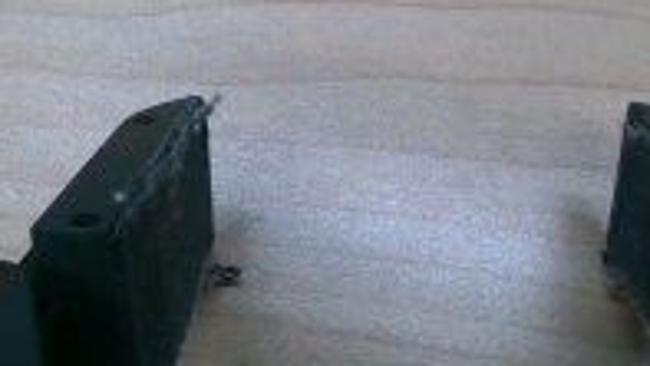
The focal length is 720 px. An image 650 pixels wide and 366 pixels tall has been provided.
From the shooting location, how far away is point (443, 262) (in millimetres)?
107

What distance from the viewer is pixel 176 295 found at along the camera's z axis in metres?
0.080

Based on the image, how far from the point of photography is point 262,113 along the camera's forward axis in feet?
0.388

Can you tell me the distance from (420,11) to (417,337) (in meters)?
0.058

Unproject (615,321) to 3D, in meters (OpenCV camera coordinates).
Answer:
(0.042, 0.020, 0.103)

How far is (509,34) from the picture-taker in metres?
0.124

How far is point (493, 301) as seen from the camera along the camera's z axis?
105 millimetres

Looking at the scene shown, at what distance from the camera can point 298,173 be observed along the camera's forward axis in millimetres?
114

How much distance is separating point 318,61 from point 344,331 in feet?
0.151

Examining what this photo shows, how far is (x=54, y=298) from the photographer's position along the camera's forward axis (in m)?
0.067

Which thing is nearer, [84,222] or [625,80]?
[84,222]

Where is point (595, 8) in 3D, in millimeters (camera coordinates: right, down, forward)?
(49, -32, 126)

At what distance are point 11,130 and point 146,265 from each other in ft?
0.195

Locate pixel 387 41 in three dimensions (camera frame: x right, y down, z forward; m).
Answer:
(0.011, -0.025, 0.124)

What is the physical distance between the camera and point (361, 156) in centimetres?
11.5

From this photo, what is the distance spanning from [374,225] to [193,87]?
0.127 ft

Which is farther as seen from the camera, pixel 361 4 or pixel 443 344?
pixel 361 4

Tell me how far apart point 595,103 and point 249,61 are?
0.193 feet

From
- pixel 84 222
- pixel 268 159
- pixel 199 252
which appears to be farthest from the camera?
pixel 268 159

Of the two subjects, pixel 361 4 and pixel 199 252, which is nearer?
pixel 199 252

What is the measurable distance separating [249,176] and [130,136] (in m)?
0.033

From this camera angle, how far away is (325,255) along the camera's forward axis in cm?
10.8

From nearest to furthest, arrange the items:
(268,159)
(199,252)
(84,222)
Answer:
(84,222) → (199,252) → (268,159)
